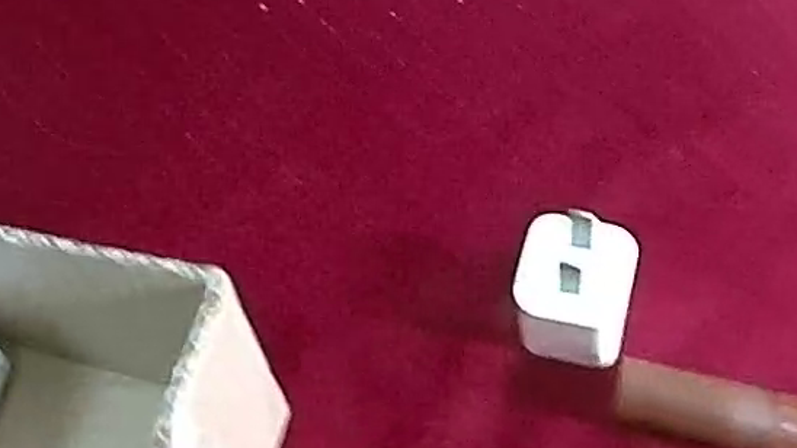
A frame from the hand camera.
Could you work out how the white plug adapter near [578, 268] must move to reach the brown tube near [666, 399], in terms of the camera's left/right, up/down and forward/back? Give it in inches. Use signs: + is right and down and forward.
+0.9, +1.3, +0.2

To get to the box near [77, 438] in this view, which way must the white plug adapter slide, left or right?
left

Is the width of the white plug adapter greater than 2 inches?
No

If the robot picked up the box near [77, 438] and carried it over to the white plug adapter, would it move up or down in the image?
up

